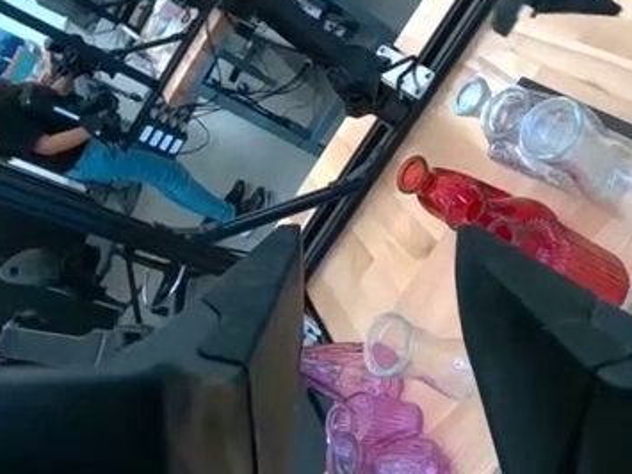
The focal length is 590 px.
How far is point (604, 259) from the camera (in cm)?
43.6
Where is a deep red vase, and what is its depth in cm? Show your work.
Location: (453, 195)
Edges: (399, 169), (627, 277)
Span in the image = sqrt((627 - 399)^2 + (277 - 169)^2) = 252 px
Physical span: about 20.5 cm
Depth = focal length * physical span / span in the image = 590 * 20.5 / 252 = 48.0 cm
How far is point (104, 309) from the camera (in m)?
3.107
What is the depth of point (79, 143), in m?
2.366
